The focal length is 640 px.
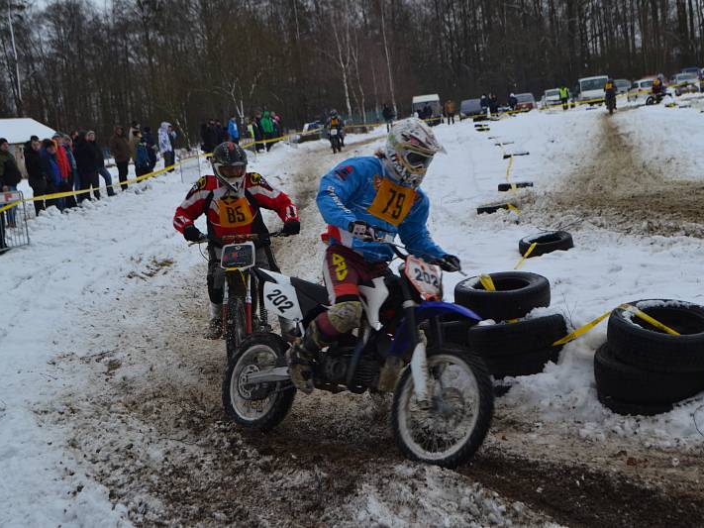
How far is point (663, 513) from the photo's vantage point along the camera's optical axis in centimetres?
339

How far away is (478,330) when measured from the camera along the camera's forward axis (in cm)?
539

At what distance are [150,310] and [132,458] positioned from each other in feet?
15.3

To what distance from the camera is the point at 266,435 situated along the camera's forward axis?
4.79 metres

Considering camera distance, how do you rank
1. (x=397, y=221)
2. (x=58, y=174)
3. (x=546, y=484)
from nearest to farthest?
(x=546, y=484)
(x=397, y=221)
(x=58, y=174)

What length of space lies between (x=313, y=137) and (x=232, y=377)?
32936 mm

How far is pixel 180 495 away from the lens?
13.0ft

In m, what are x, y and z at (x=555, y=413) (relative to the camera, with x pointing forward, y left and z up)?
(4.87, -1.57, -1.15)

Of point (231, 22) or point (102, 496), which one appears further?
point (231, 22)

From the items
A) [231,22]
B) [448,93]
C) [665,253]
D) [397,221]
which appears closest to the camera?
[397,221]

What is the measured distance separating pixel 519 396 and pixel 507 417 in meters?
0.37

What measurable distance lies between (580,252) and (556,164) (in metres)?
10.2

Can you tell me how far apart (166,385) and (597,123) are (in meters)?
23.8

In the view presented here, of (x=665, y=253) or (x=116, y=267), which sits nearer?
(x=665, y=253)

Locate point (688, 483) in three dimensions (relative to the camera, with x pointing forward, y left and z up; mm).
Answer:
(3664, -1958, -1278)

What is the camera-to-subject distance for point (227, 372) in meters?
5.08

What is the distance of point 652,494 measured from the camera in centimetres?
357

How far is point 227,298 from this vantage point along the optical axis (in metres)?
6.26

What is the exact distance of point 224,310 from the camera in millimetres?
6258

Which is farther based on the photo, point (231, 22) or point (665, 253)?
point (231, 22)

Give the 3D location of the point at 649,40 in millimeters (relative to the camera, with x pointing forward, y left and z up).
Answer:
(62541, -29449, 22181)

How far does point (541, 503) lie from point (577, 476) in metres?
0.42

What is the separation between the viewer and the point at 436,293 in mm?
4085
